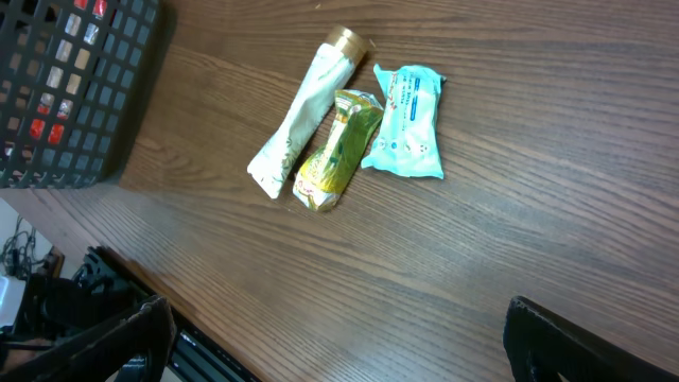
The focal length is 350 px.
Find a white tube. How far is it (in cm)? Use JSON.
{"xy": [343, 49], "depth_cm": 39.6}
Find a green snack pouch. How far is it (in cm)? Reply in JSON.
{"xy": [329, 168], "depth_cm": 37.0}
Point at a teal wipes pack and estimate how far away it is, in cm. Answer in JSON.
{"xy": [404, 152], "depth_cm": 35.9}
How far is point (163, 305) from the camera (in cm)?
9.3
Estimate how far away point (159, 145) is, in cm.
55.9
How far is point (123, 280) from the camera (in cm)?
51.5
